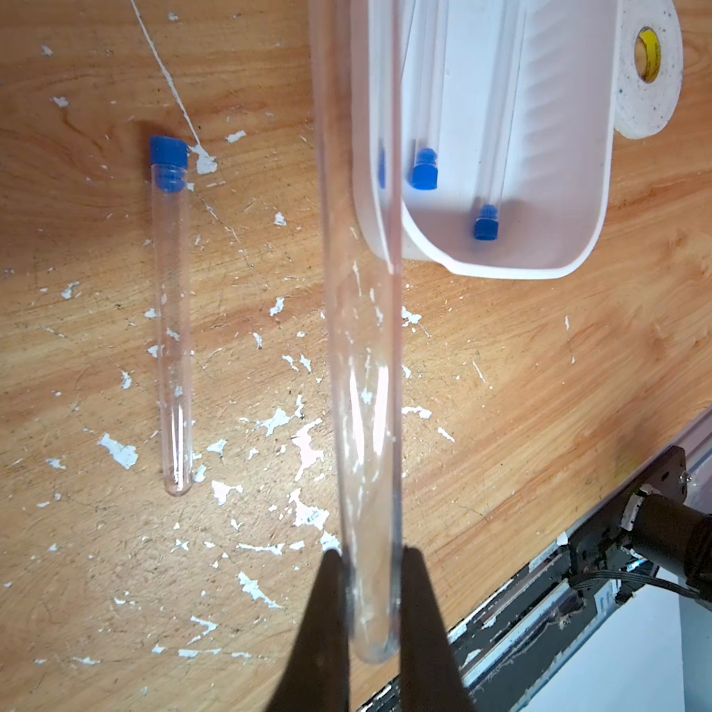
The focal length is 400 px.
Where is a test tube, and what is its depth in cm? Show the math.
Pixel: (169, 149)
Endpoints: (169, 137), (173, 494)
Apparent size = √((173 - 169)² + (494 - 137)²) = 357 px
Actual size ≈ 16.1 cm
Depth = focal length · actual size / apparent size = 400 · 16.1 / 357 = 18.0 cm
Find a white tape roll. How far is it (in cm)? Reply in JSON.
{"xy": [644, 99], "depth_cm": 35.3}
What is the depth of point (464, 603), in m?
0.32
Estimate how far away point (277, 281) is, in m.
0.22
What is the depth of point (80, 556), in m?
0.19
